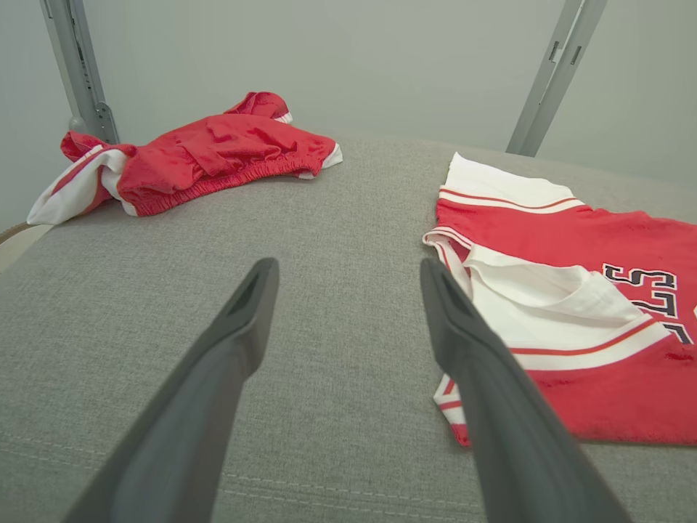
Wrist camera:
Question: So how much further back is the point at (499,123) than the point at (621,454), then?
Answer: 580 millimetres

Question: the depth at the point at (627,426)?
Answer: 214 millimetres

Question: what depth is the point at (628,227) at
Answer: 357 millimetres

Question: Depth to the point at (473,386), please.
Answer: 73 millimetres

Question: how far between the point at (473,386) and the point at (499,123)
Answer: 858 millimetres

